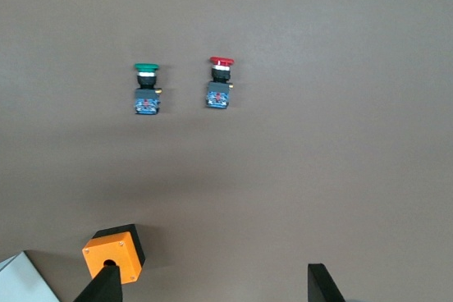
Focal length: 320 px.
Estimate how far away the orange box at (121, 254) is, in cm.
51.1
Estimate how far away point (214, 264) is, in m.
0.600
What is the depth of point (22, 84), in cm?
50.8
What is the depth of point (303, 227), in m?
0.588
